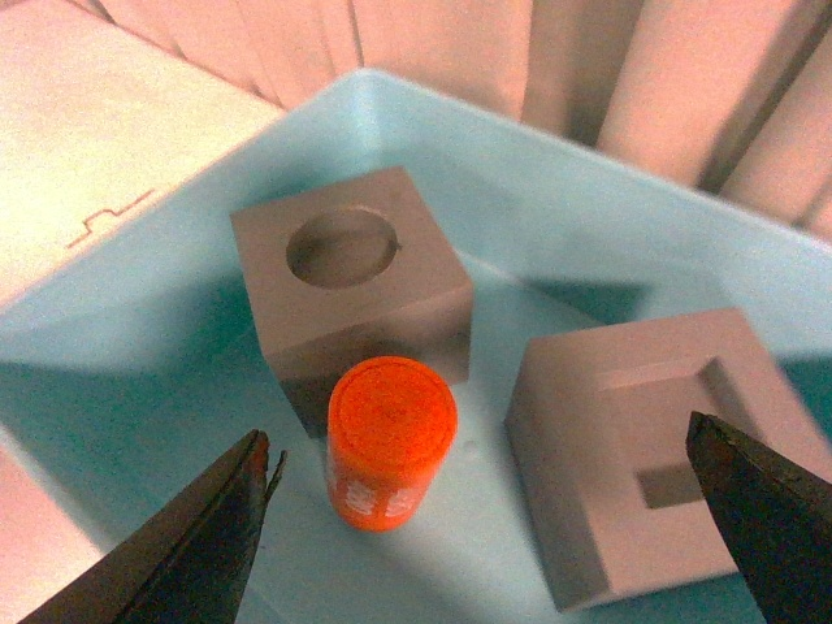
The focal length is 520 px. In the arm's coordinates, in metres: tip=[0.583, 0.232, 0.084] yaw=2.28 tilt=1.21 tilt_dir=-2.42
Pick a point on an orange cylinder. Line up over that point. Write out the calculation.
Orange cylinder: at (391, 441)
Going straight down, the gripper lands at: (442, 600)
Error right in the picture ~ -0.018 m
Error up in the picture ~ 0.030 m
Picture right, in the arm's axes = (cos(yaw), sin(yaw)) = (cos(2.28), sin(2.28)) = (-0.651, 0.759)
Picture up, in the arm's axes = (-sin(yaw), cos(yaw)) = (-0.759, -0.651)
Move = error right * picture right + error up * picture up = -0.018 * (-0.651, 0.759) + 0.030 * (-0.759, -0.651) = (-0.011, -0.033) m
Goal = tip + move = (0.583, 0.232) + (-0.011, -0.033) = (0.572, 0.199) m
Distance to move = sqrt((-0.011)**2 + (-0.033)**2) = 0.035 m
Lined up before moving (within 0.02 m)? 0.035 >= 0.02, so no
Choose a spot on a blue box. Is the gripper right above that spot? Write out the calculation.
Blue box: at (546, 170)
Going straight down, the gripper lands at: (442, 600)
Error right in the picture ~ 0.054 m
Error up in the picture ~ 0.176 m
Picture right, in the arm's axes = (cos(yaw), sin(yaw)) = (cos(2.28), sin(2.28)) = (-0.651, 0.759)
Picture up, in the arm's axes = (-sin(yaw), cos(yaw)) = (-0.759, -0.651)
Move = error right * picture right + error up * picture up = 0.054 * (-0.651, 0.759) + 0.176 * (-0.759, -0.651) = (-0.169, -0.074) m
Goal = tip + move = (0.583, 0.232) + (-0.169, -0.074) = (0.414, 0.158) m
Distance to move = sqrt((-0.169)**2 + (-0.074)**2) = 0.184 m
Lined up (within 0.02 m)? 0.184 >= 0.02, so no
